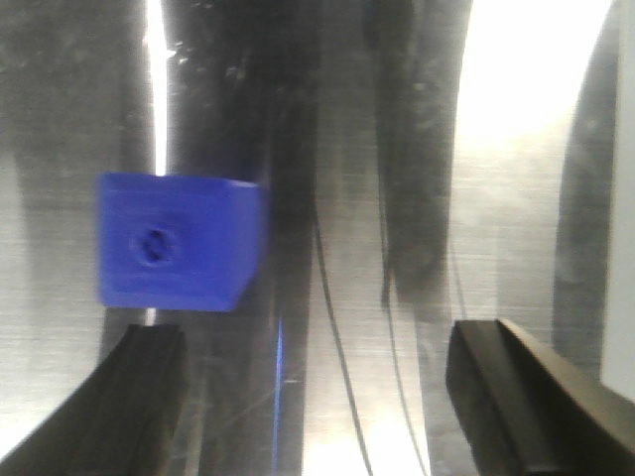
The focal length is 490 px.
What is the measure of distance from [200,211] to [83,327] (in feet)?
0.337

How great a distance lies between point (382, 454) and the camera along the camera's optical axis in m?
0.219

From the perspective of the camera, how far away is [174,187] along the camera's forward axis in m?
0.162

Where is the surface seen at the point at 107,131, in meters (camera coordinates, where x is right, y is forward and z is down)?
(-0.094, 0.221, -0.040)

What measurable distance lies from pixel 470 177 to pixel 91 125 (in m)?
0.170

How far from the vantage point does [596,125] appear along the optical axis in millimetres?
219

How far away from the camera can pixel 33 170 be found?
22.3 centimetres

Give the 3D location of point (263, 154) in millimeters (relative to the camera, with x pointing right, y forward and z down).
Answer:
(-24, 219, -30)

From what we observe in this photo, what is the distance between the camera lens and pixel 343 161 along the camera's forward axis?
221 millimetres

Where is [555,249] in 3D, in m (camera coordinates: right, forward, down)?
(0.104, 0.219, 0.013)

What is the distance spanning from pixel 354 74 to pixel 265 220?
0.076 metres

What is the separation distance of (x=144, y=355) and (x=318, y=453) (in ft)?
0.489

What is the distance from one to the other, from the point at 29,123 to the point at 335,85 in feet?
0.453

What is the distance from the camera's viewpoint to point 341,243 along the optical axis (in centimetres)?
22.0

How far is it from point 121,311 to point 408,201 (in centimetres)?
13.7

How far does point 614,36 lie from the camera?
8.57 inches

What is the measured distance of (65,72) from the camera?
221 mm

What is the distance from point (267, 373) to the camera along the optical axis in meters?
0.222
